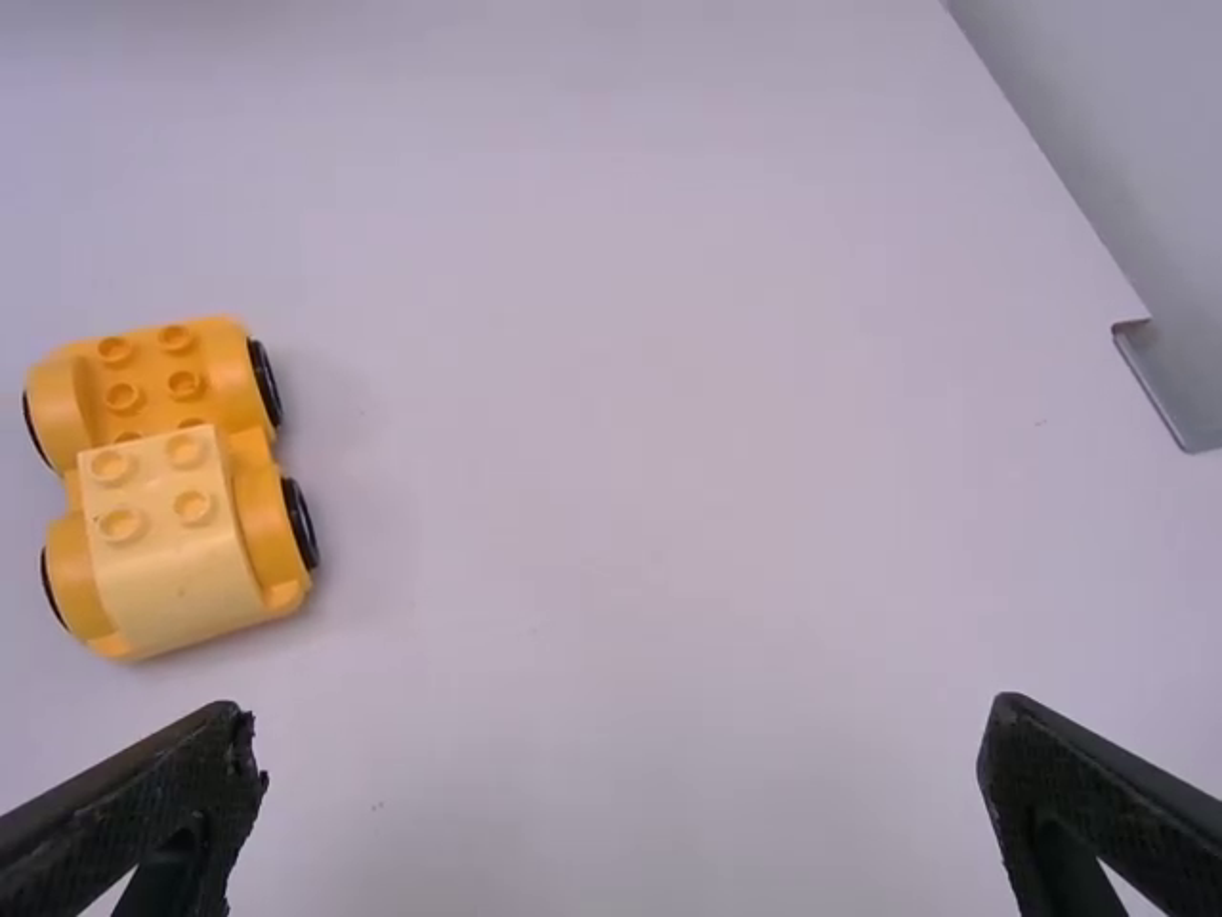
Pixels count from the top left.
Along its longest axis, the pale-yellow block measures 52 mm.
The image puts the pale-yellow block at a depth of 177 mm.
